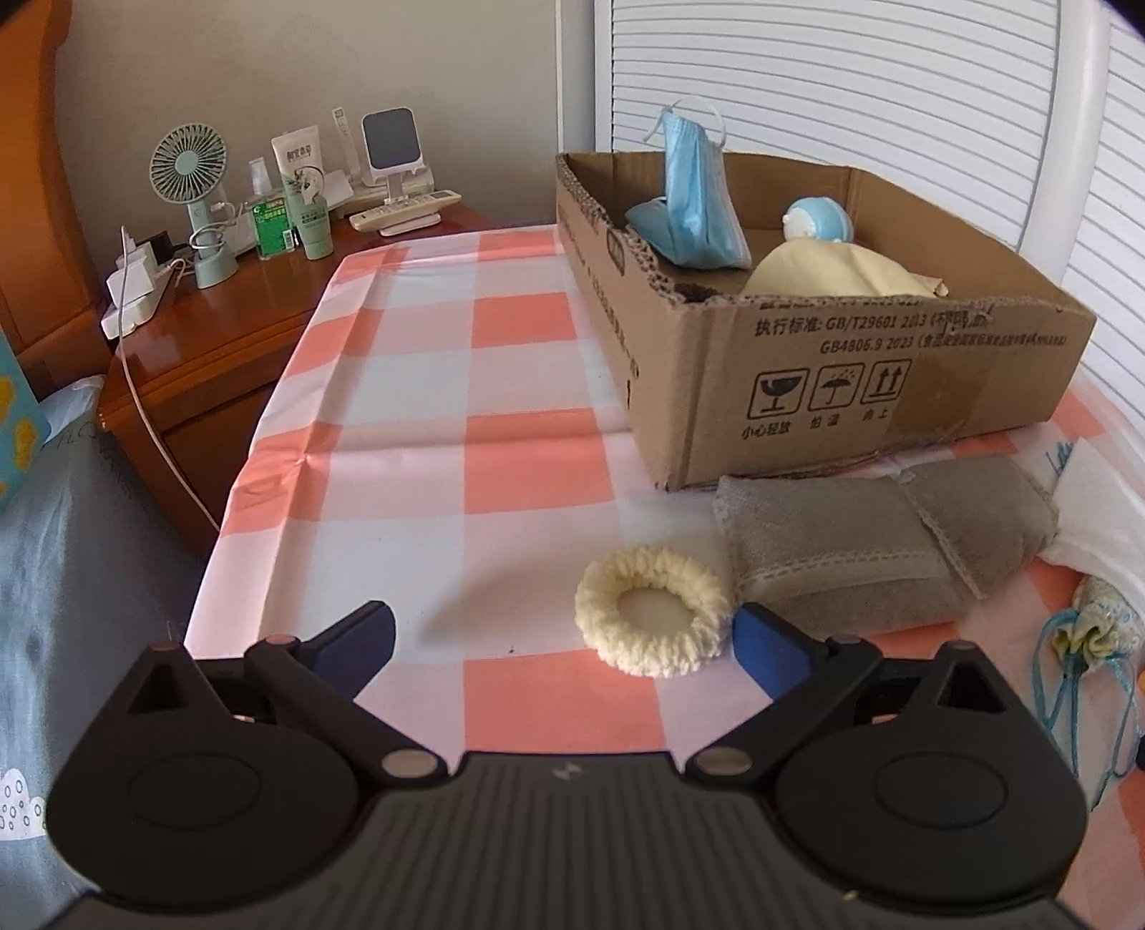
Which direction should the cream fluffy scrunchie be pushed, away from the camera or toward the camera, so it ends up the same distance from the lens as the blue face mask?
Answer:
away from the camera
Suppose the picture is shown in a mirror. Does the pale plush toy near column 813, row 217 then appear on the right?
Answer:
no
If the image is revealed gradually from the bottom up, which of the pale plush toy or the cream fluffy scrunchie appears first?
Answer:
the cream fluffy scrunchie
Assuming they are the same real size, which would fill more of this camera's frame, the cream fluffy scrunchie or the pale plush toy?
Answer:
the cream fluffy scrunchie
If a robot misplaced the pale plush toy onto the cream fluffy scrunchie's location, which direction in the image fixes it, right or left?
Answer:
right
